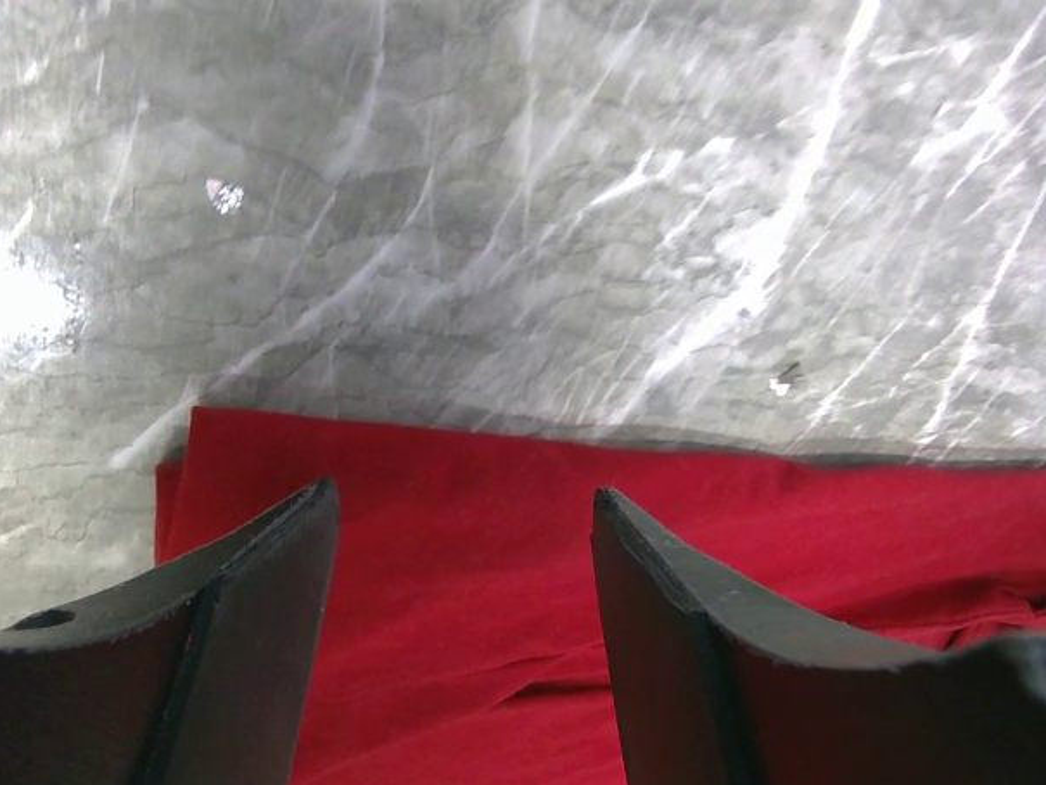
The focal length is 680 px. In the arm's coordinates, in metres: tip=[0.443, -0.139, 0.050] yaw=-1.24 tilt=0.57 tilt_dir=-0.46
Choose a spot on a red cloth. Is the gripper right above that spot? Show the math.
Red cloth: pixel (460, 699)
Going straight down, the gripper lands at: (417, 433)
Error right in the image ≈ 0.009 m
Error up in the image ≈ -0.103 m
Image right, in the arm's axes = (cos(yaw), sin(yaw)) = (cos(-1.24), sin(-1.24)) = (0.325, -0.946)
Image up, in the arm's axes = (-sin(yaw), cos(yaw)) = (0.946, 0.325)
Move = error right × image right + error up × image up = 0.009 × (0.325, -0.946) + (-0.103) × (0.946, 0.325) = (-0.095, -0.042) m
Goal = tip + move = (0.443, -0.139) + (-0.095, -0.042) = (0.348, -0.181) m
Distance to move = √((-0.095)² + (-0.042)²) = 0.104 m
Lined up (within 0.02 m)? 0.104 ≥ 0.02, so no
